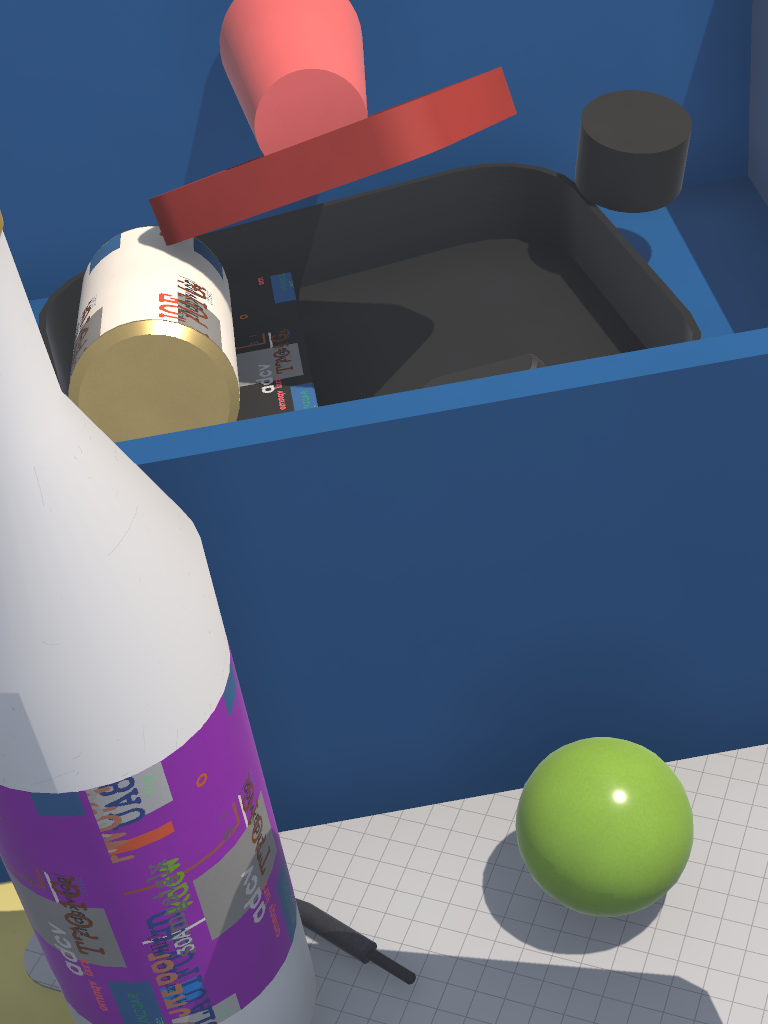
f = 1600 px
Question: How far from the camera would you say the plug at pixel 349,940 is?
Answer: about 517 millimeters

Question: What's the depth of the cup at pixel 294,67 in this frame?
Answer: about 672 millimeters

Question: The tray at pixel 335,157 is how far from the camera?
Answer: about 619 millimeters

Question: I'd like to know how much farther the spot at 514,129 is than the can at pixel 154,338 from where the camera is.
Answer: about 227 millimeters

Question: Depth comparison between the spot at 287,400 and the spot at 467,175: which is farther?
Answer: the spot at 467,175

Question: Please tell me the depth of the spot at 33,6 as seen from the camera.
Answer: about 758 millimeters

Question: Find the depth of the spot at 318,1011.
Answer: about 507 millimeters

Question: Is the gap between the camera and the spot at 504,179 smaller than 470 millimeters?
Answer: no

